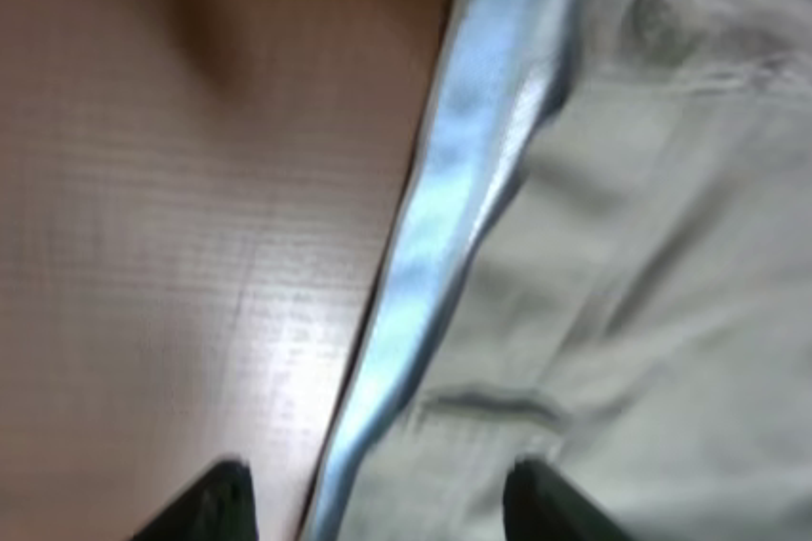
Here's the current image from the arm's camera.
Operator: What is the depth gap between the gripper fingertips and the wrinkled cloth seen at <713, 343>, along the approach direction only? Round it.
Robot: Approximately 10 cm
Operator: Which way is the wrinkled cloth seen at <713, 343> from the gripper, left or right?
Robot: Right
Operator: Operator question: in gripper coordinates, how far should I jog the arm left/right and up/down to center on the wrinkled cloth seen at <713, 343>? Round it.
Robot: Right by 11 cm; down by 4 cm
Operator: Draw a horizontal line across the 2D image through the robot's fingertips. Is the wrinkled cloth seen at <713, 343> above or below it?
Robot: Above
